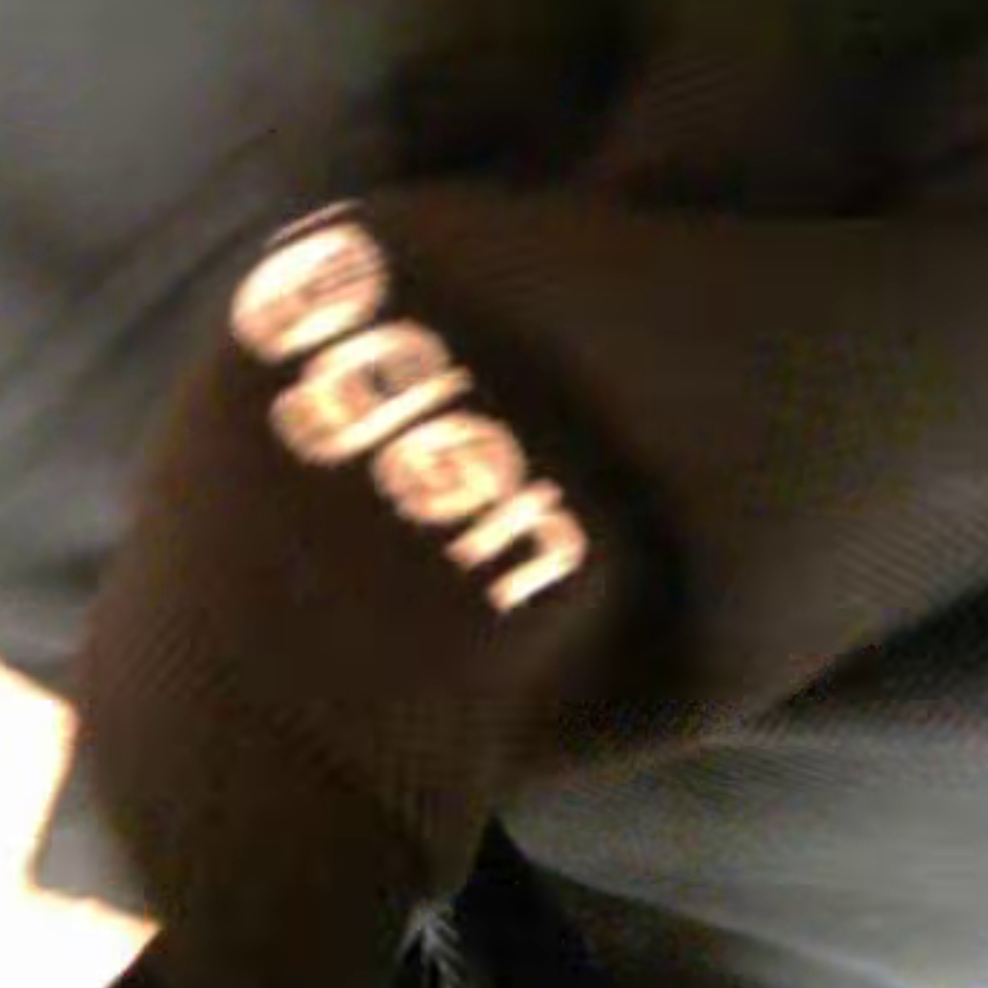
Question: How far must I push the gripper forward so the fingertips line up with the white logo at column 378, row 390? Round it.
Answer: 0.02 m

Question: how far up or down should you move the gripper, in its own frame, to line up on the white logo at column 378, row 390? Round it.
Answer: 0.04 m up

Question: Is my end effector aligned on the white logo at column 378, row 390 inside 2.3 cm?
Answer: No

